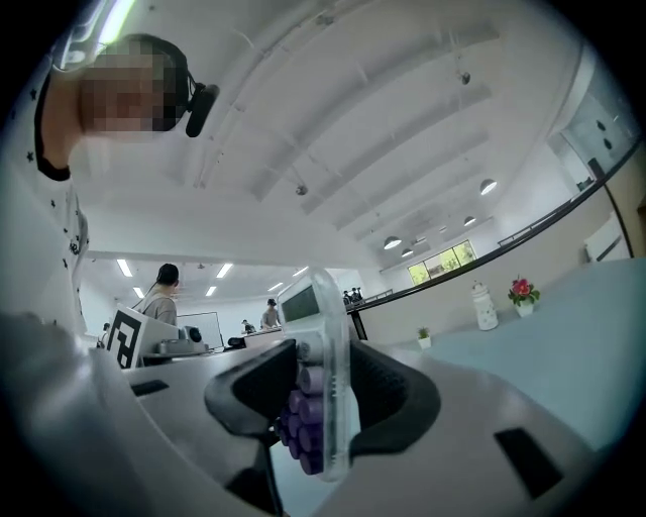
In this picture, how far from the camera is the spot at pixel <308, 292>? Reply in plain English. The spot at pixel <308, 292> sits about 10 centimetres away.
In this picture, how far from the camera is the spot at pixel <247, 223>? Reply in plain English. The spot at pixel <247, 223> sits about 254 centimetres away.
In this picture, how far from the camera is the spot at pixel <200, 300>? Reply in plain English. The spot at pixel <200, 300> sits about 428 centimetres away.
